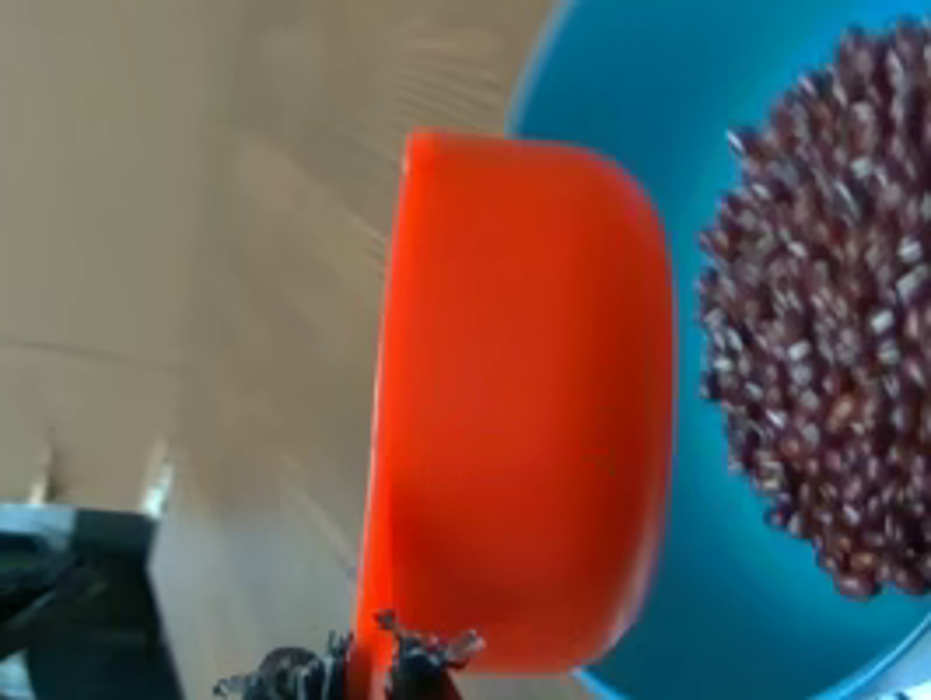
- the scoop at [516, 411] camera range: 114 millimeters
- true length of the scoop at [516, 411]: 57 millimeters
- camera range to the bowl at [673, 22]: 264 millimeters
